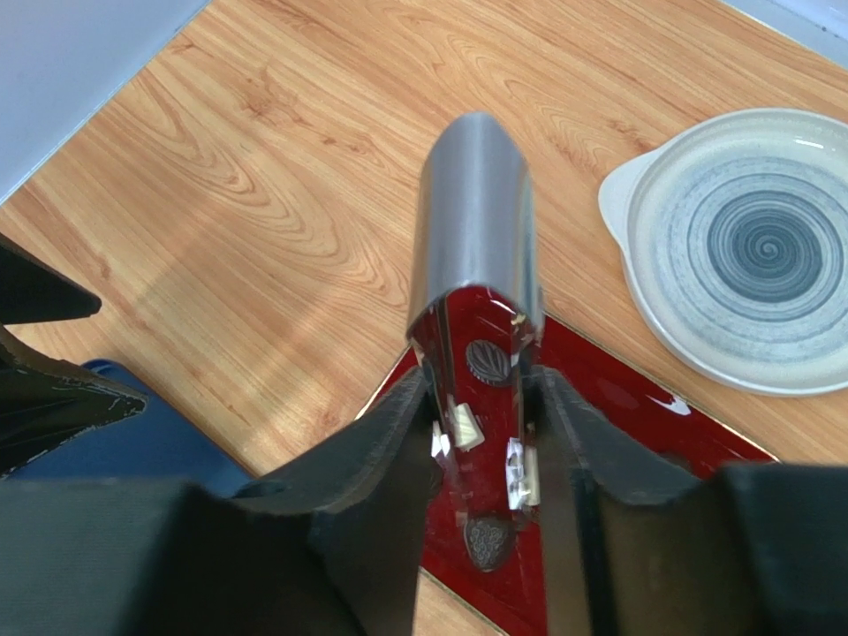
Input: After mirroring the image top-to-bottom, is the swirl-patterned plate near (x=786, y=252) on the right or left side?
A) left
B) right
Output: B
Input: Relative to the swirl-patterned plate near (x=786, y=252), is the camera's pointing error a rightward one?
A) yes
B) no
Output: B
